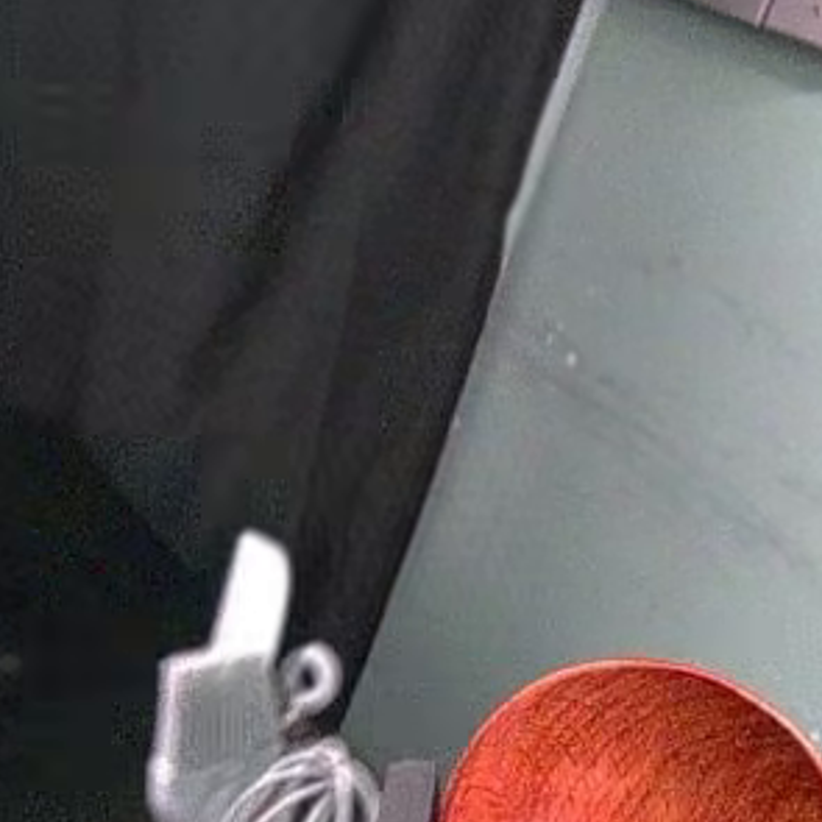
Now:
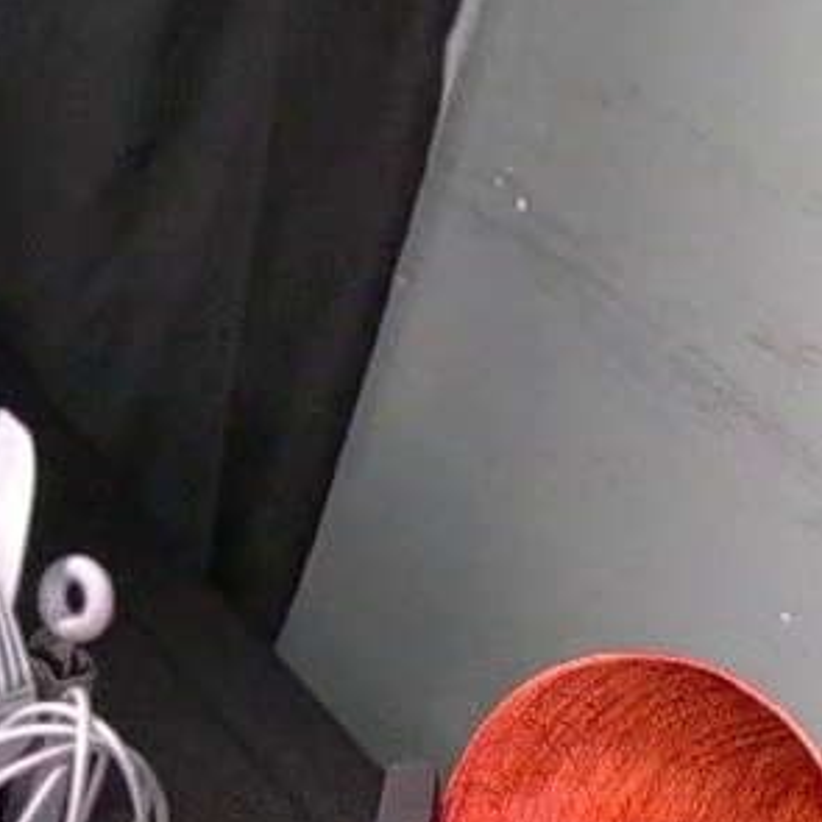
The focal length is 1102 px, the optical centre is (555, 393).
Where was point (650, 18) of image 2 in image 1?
[690, 199]
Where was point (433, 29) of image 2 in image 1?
[497, 204]
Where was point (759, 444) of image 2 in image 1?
[789, 575]
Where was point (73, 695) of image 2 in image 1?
[325, 746]
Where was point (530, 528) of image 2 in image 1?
[576, 652]
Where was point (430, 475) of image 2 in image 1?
[481, 602]
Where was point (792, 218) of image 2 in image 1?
[817, 375]
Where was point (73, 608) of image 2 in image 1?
[306, 686]
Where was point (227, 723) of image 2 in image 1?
hidden
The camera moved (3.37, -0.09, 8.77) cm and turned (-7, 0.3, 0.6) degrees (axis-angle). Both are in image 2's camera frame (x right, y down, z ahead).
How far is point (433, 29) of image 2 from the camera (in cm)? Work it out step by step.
In image 1: (497, 204)
Lens distortion: small
With the camera's turn undone = (497, 204) rotated by (7, -0.3, -0.6) degrees = (487, 62)
Shift in x = 487 − 433 = 54 px
Pixels from centre = 487 − 555 = -68 px
Depth = (focal length × move right − pixels from centre × move ahead) ÷ shift = (1102 × 3.37 − (-68) × 8.77) ÷ 54 = (3713.74 − (-596.36)) ÷ 54 = 4310.1 ÷ 54 = 79.8 cm
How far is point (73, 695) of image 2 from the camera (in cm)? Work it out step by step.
In image 1: (325, 746)
Lens distortion: small
With the camera's turn undone = (325, 746) rotated by (7, -0.3, -0.6) degrees = (329, 605)
Shift in x = 329 − 73 = 256 px
Pixels from centre = 329 − 555 = -226 px
Depth = (focal length × move right − pixels from centre × move ahead) ÷ shift = (1102 × 3.37 − (-226) × 8.77) ÷ 256 = (3713.74 − (-1982.02)) ÷ 256 = 5695.76 ÷ 256 = 22.2 cm
